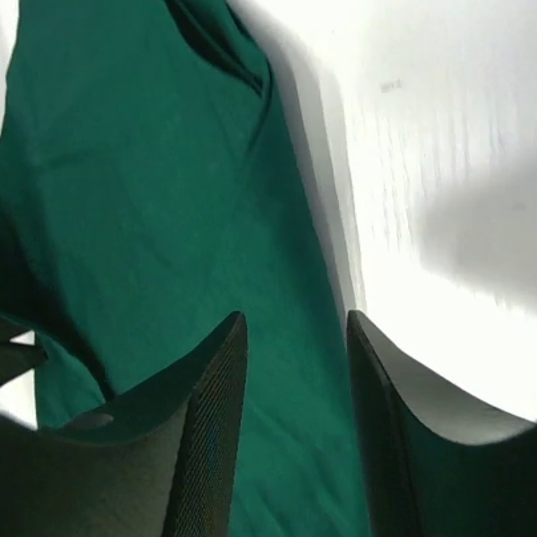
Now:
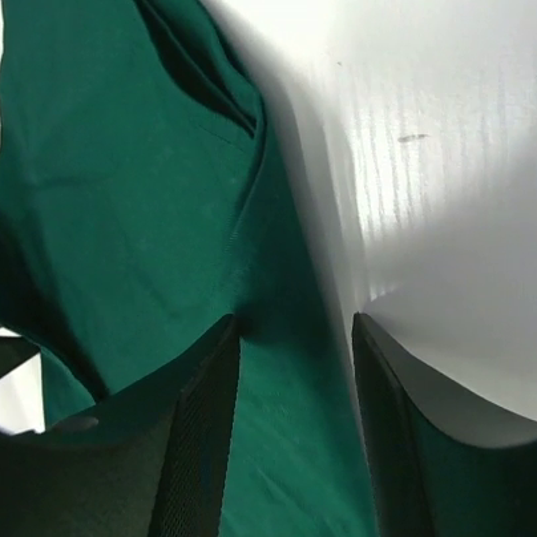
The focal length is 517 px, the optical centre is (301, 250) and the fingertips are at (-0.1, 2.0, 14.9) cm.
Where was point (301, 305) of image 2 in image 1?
[298, 245]
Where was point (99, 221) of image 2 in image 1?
[106, 196]
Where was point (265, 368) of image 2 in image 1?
[267, 295]
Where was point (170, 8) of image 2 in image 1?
out of view
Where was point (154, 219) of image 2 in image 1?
[163, 186]
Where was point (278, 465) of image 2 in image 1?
[275, 400]
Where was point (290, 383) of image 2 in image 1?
[290, 307]
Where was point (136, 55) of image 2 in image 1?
[151, 34]
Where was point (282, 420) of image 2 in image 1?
[281, 344]
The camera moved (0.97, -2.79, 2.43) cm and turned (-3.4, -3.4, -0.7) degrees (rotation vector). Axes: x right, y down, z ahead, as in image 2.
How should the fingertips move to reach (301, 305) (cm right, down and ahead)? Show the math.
Same point in image 1: (298, 245)
Lens distortion: small
Without the rotation = (298, 245) rotated by (3.4, 3.4, 0.7) degrees = (329, 214)
Shift in y = 214 − 305 = -91 px
Pixels from centre = 214 − 250 = -36 px
Depth = (focal length × move down − pixels from centre × move ahead) / shift = (517 × (-2.79) − (-36) × 2.43) / (-91) = (-1442.43 − (-87.48)) / (-91) = -1354.95 / (-91) = 14.9 cm
Right of the camera = (x − centre x) × depth / focal length = (301 − 301) × 14.9 / 517 = 0.0 cm
Down from the camera = (y − centre y) × depth / focal length = (305 − 250) × 14.9 / 517 = 1.6 cm
From the fingertips = (right, down, depth) − fingertips = (0.0, 1.6, 14.9) − (-0.1, 2.0, 14.9) = (0.1, -0.4, 0.0) cm
Would the fingertips close on that exact spot? yes
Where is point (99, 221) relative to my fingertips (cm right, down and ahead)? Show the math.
Same point in image 1: (106, 196)
Lens distortion: small
Without the rotation = (106, 196) rotated by (3.4, 3.4, 0.7) degrees = (140, 164)
Shift in y = 164 − 221 = -57 px
Pixels from centre = 164 − 250 = -86 px
Depth = (focal length × move down − pixels from centre × move ahead) / shift = (517 × (-2.79) − (-86) × 2.43) / (-57) = (-1442.43 − (-208.98)) / (-57) = -1233.45 / (-57) = 21.6 cm
Right of the camera = (x − centre x) × depth / focal length = (99 − 301) × 21.6 / 517 = -8.4 cm
Down from the camera = (y − centre y) × depth / focal length = (221 − 250) × 21.6 / 517 = -1.2 cm
From the fingertips = (right, down, depth) − fingertips = (-8.4, -1.2, 21.6) − (-0.1, 2.0, 14.9) = (-8.3, -3.2, 6.7) cm
Would the fingertips close on that exact spot? no
